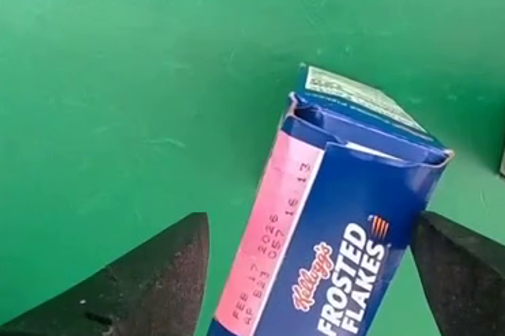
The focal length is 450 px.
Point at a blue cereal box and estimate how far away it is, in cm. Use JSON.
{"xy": [357, 162], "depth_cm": 9.9}
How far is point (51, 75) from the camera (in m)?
0.231
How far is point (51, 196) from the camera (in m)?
0.250
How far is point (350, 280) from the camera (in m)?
0.106
